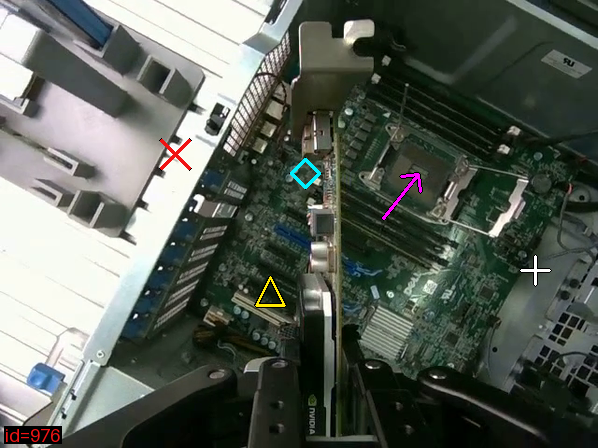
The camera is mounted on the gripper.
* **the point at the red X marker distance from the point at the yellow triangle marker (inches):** 7.1
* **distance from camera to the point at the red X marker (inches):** 15.7
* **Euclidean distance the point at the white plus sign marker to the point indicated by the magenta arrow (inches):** 6.4
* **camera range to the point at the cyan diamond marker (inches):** 14.8
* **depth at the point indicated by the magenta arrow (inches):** 14.6
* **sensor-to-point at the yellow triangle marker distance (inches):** 14.8
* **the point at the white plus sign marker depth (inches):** 15.1
